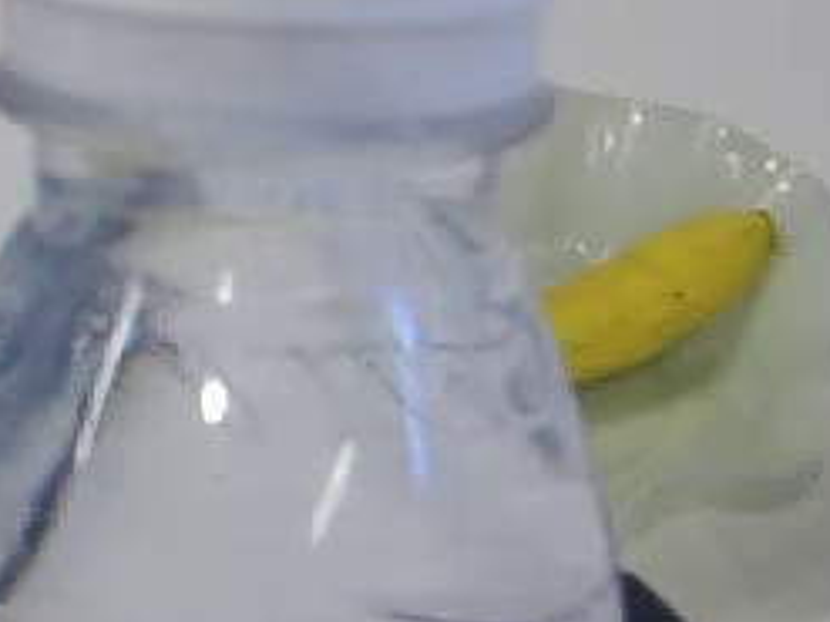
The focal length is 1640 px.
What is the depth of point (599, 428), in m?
0.581
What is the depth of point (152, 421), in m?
0.096
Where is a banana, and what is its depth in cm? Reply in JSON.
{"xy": [646, 297], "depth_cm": 57.1}
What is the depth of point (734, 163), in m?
0.615
